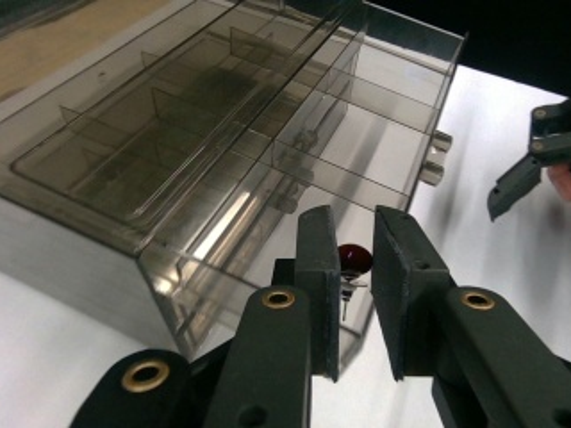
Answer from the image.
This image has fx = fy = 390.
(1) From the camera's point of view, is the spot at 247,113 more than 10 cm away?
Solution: Yes
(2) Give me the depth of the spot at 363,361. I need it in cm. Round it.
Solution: 21 cm
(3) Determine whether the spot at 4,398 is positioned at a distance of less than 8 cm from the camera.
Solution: No
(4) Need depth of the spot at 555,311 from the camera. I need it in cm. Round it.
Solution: 23 cm
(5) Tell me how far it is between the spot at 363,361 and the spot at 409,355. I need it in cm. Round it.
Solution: 14 cm
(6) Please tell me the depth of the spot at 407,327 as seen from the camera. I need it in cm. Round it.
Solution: 8 cm
